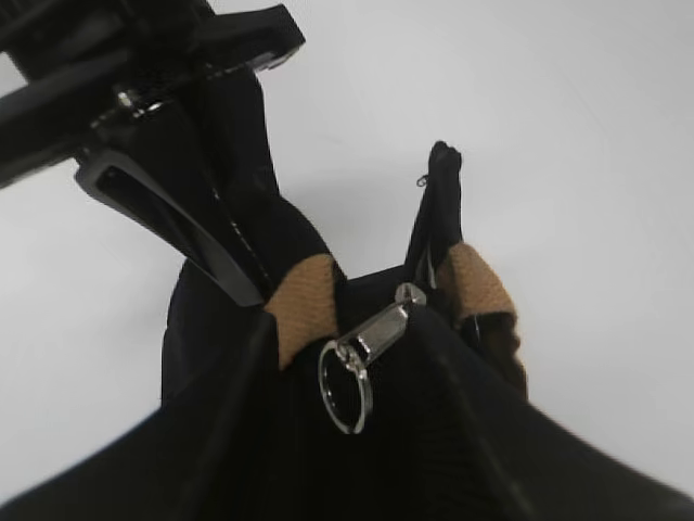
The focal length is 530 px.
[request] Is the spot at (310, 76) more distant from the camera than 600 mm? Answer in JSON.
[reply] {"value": false}
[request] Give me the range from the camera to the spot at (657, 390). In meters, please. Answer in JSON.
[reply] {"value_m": 0.325}
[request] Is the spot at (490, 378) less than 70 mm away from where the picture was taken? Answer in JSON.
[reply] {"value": false}
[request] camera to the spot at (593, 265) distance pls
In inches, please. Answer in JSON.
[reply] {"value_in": 13.9}
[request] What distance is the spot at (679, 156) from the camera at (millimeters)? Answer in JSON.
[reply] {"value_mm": 384}
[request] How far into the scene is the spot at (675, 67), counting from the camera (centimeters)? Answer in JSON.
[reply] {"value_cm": 41.2}
